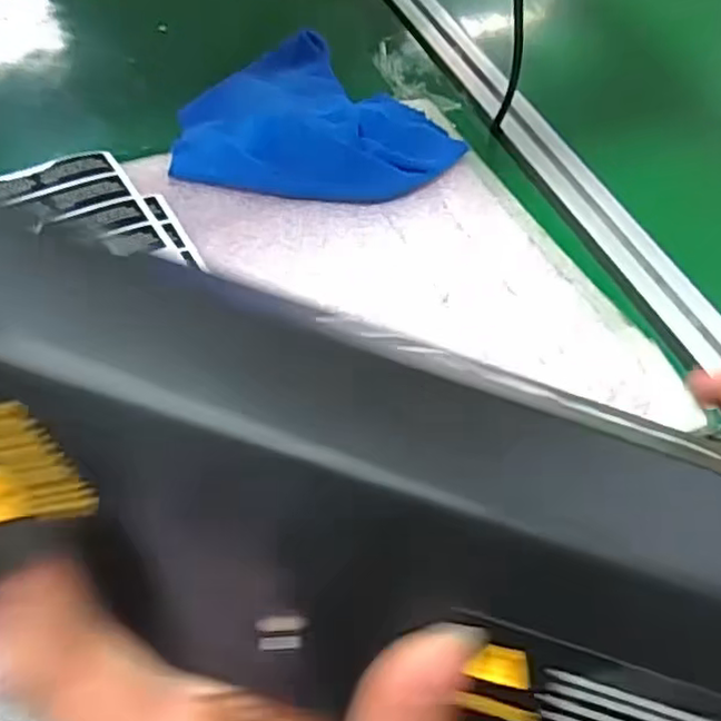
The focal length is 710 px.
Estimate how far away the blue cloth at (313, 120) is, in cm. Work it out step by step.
Edges: (185, 105), (466, 152)
Actual size ≈ 21.4 cm
Apparent size = √((466 − 185)² + (152 − 105)²) = 285 px
Depth = focal length × actual size ÷ apparent size = 710 × 21.4 ÷ 285 = 53.3 cm
